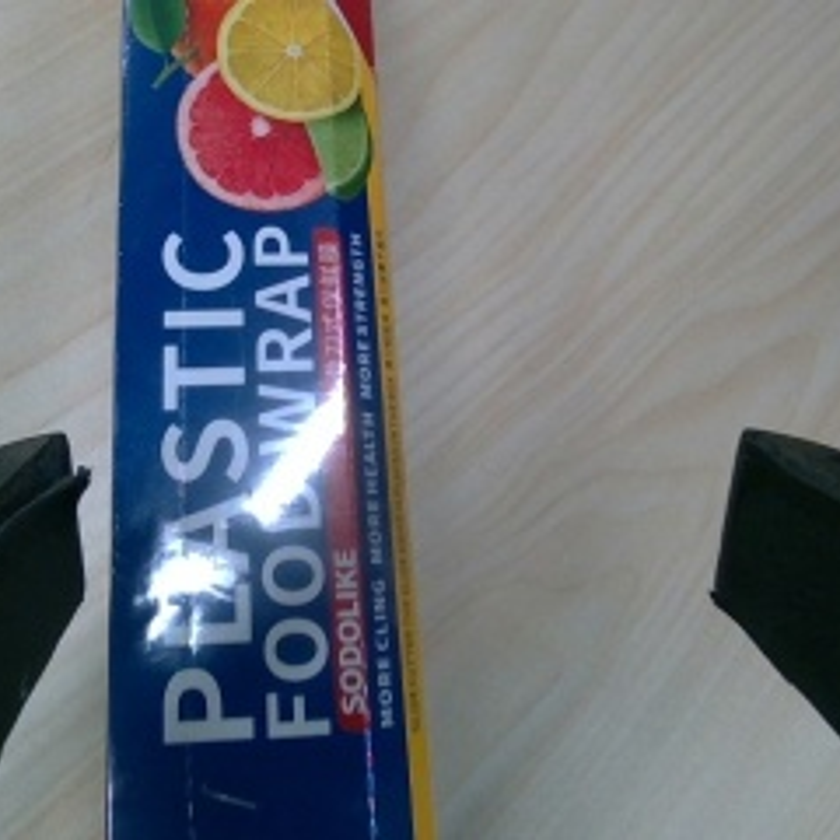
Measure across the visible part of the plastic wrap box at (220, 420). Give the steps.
True size: about 4.7 cm
Opposite edges: (113, 420), (397, 420)
Size in pixels = 397 - 113 = 284 px
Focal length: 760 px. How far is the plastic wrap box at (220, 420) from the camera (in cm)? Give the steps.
Depth = focal length * true size / size in pixels = 760 * 4.7 / 284 = 12.6 cm
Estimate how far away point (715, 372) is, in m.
0.213
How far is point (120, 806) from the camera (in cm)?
11.0
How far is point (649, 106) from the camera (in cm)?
23.2
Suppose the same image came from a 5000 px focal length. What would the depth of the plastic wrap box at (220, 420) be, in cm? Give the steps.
Depth = focal length * true size / size in pixels = 5000 * 4.7 / 284 = 82.7 cm
